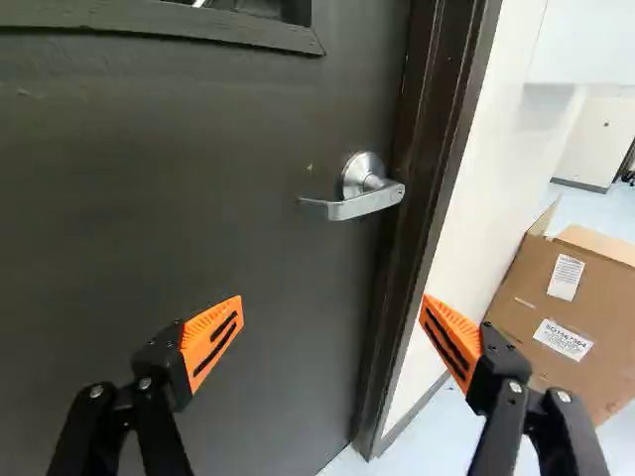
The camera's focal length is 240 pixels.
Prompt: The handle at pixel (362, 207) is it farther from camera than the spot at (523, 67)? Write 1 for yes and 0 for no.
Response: 0

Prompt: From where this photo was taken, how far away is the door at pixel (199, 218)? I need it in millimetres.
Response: 255 mm.

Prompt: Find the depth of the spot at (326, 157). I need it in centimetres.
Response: 31 cm.

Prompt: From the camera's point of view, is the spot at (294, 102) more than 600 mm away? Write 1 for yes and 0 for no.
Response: 0

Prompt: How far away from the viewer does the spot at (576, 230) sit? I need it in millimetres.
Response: 1070 mm.

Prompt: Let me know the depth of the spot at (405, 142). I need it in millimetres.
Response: 359 mm.

